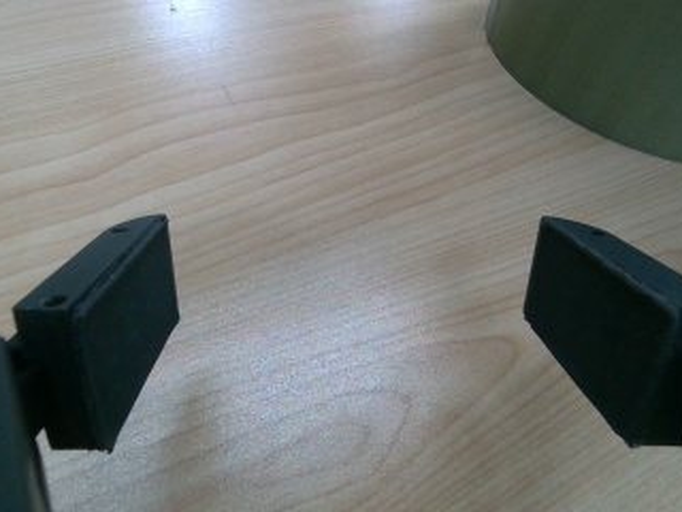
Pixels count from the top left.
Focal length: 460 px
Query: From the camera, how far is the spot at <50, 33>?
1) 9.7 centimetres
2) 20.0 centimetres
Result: 2
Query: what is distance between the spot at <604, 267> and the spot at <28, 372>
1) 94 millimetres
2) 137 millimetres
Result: 1
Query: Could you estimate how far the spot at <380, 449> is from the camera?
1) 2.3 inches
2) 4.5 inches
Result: 2
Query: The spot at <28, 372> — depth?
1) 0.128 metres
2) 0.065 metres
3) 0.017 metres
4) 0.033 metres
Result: 2
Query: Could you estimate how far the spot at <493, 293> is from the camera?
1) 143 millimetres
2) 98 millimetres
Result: 1
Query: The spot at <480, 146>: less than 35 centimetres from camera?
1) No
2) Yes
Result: 2
